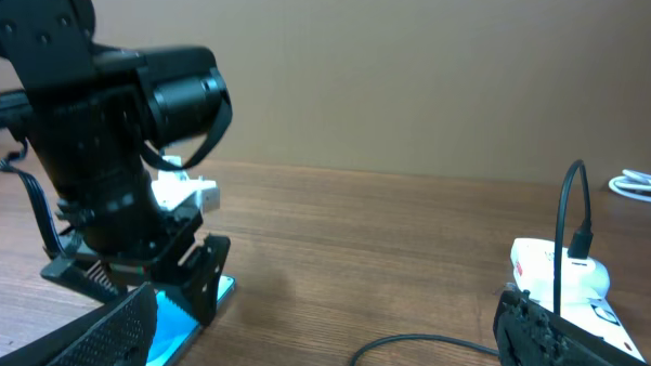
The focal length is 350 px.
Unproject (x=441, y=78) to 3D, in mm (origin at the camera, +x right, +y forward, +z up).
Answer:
(184, 553, 166)

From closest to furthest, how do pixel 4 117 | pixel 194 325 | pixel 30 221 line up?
pixel 4 117, pixel 194 325, pixel 30 221

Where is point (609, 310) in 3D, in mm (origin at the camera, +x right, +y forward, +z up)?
(250, 307, -112)

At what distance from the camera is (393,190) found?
57.5cm

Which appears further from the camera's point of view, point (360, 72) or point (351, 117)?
point (351, 117)

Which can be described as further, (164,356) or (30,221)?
(30,221)

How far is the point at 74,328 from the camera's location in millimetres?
69

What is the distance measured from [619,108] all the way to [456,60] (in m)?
0.252

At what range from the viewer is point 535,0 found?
483 millimetres

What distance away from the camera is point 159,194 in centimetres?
30.8

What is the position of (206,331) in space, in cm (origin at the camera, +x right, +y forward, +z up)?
(-10.9, 32.1, -13.6)

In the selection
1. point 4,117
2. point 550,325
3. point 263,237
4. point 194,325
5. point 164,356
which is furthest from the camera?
point 263,237

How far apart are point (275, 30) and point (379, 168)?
297 mm

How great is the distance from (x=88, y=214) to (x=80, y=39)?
0.109 m

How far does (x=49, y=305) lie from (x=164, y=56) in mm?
294

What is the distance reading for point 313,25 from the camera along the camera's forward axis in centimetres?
56.1

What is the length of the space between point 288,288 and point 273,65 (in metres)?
0.394

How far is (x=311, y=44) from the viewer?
57.5 centimetres

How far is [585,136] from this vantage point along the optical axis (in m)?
0.546

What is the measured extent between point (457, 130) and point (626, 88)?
240mm

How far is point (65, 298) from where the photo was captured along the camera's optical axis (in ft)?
1.187

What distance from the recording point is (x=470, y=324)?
1.060ft

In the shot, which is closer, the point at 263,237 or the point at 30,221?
the point at 263,237
